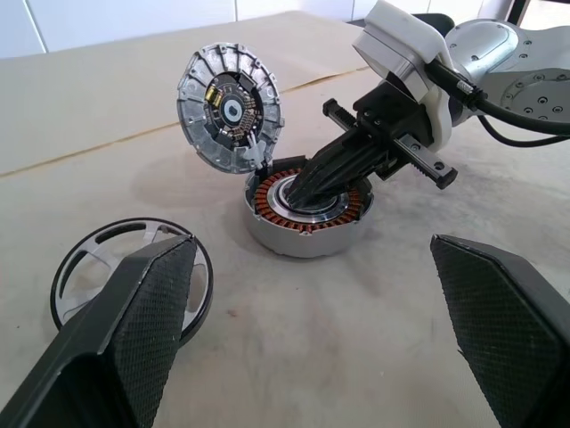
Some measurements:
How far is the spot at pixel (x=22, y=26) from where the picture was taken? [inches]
~21 in
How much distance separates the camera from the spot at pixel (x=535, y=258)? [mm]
~243 mm
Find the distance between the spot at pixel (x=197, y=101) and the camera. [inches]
~9 in
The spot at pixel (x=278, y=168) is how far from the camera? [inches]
~11 in
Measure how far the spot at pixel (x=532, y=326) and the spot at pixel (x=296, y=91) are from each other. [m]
~0.43 m
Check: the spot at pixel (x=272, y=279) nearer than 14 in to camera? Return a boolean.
true
